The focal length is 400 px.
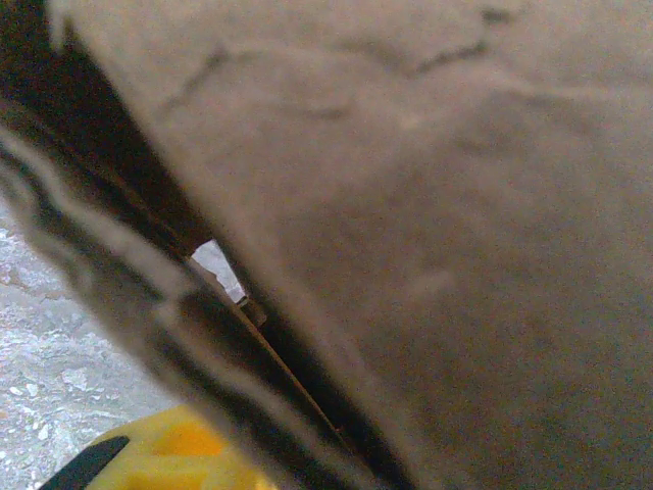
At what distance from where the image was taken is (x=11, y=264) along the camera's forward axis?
166 mm

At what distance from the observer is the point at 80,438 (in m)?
0.152

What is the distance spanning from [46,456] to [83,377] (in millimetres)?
30

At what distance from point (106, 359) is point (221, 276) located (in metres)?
0.056

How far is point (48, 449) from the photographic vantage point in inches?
5.90

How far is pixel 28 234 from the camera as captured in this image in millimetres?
170

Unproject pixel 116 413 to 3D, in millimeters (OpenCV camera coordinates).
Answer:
(-85, 66, 156)

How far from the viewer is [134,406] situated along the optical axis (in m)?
0.158

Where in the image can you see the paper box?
[459, 204]

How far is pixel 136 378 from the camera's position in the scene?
0.161 metres

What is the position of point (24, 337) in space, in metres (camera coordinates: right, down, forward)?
(-0.124, 0.037, 0.159)

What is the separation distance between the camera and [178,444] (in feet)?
0.220

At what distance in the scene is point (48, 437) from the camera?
0.495 ft
